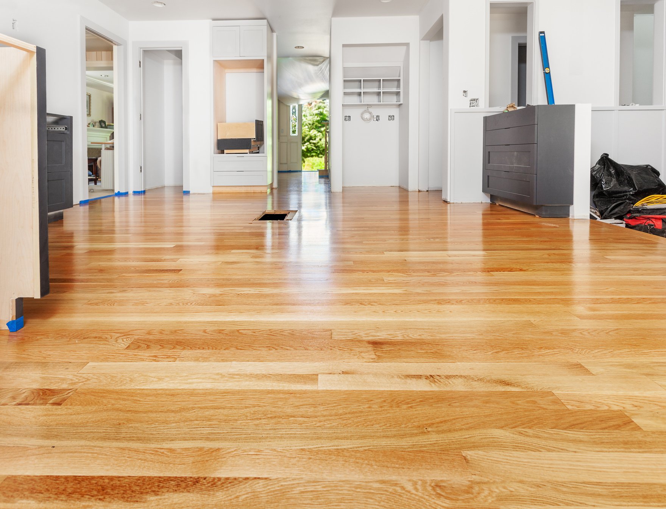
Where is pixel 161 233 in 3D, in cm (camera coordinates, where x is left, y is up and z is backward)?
(112, 14, -372)

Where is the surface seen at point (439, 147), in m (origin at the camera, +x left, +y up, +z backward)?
(-1.53, 1.54, -8.19)

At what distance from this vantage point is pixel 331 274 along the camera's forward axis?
2395 mm

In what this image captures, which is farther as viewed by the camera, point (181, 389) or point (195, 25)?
point (195, 25)

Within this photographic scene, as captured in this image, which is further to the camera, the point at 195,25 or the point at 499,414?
the point at 195,25

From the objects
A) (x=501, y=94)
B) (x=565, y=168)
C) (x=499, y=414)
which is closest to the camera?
(x=499, y=414)

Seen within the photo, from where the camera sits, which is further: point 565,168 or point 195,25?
point 195,25

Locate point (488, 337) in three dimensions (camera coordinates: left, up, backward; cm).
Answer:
(-42, -22, -153)

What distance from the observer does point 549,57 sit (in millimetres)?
6262

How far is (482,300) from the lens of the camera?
1.93m

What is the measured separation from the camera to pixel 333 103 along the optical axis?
314 inches

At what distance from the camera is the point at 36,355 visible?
54.6 inches

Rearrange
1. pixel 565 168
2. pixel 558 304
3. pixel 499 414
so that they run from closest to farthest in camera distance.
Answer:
pixel 499 414 → pixel 558 304 → pixel 565 168

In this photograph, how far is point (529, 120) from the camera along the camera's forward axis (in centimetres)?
468

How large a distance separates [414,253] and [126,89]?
20.1 ft

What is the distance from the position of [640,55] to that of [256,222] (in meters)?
6.41

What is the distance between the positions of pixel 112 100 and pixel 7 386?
12.5 m

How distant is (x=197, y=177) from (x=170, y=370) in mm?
7195

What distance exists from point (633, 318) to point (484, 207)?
402 centimetres

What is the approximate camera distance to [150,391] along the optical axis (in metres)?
1.17

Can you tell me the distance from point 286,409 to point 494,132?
5.14 m

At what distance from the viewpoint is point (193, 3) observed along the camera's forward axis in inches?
280

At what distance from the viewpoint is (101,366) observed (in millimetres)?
1313
